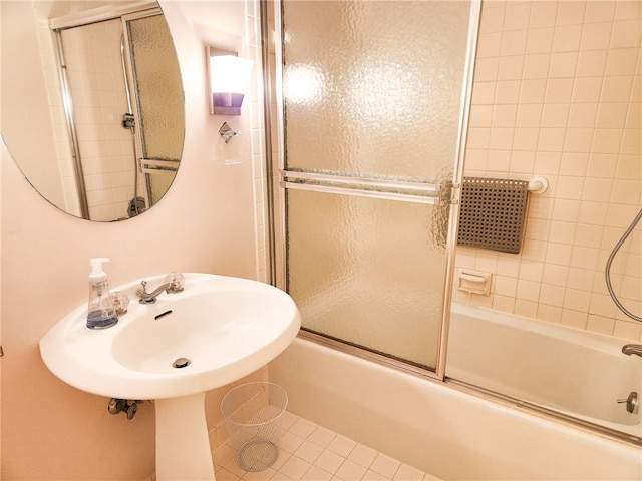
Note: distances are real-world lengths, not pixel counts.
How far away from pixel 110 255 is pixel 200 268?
36 cm

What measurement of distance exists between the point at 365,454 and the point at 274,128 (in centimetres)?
139

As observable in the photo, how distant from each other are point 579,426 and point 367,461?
785 millimetres

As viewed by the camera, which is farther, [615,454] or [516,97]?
[516,97]

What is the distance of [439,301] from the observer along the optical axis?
55.6 inches

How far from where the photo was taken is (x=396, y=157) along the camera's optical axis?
1.36 metres

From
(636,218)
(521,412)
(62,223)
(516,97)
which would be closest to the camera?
(62,223)

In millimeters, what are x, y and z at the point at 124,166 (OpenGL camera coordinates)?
(-582, 219, -1211)

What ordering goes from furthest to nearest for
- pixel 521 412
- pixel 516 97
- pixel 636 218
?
pixel 516 97 → pixel 636 218 → pixel 521 412

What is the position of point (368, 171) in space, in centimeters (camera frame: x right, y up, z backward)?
(17, 24, -143)

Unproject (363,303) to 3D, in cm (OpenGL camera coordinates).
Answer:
(17, -25, -161)

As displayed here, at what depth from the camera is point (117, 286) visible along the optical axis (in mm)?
1236

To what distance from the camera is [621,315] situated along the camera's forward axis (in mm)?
1898

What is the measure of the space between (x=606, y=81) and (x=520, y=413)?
1449 millimetres

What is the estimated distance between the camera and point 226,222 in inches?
62.4

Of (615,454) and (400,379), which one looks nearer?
(615,454)

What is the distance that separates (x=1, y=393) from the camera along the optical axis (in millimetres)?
1009

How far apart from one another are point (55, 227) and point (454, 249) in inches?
45.6

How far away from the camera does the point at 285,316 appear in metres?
1.19

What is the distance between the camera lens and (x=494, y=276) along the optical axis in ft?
7.25

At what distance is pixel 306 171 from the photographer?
1.59 metres

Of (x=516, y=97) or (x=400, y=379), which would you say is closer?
(x=400, y=379)

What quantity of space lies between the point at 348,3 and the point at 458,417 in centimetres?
147
